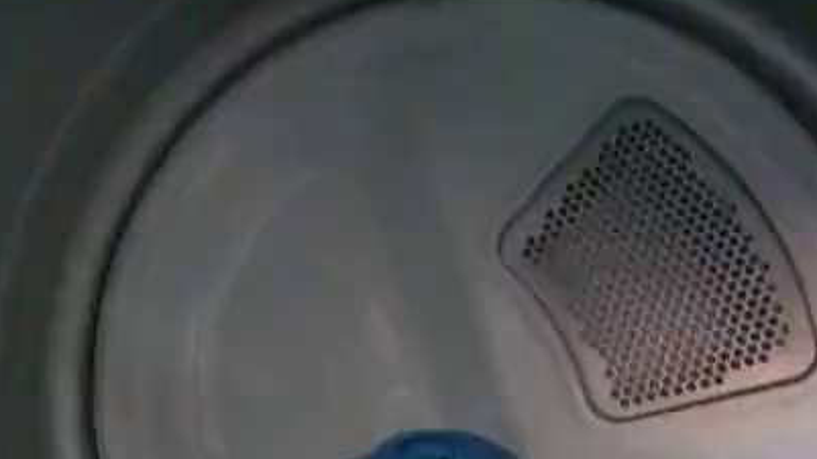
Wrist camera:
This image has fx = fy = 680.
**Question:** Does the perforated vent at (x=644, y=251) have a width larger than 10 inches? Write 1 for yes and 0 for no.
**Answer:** 0

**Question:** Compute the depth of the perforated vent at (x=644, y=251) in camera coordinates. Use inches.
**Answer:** 19.3 inches, roughly.

